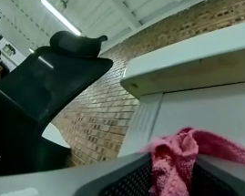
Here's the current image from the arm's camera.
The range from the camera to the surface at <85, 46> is 0.73 m.
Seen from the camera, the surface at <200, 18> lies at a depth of 1.09 m.
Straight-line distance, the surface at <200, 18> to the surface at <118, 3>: 1.79 m.
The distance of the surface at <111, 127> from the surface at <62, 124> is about 1.57 m.
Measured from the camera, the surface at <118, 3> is 2.31 m away.
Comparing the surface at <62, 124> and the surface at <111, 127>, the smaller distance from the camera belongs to the surface at <111, 127>.
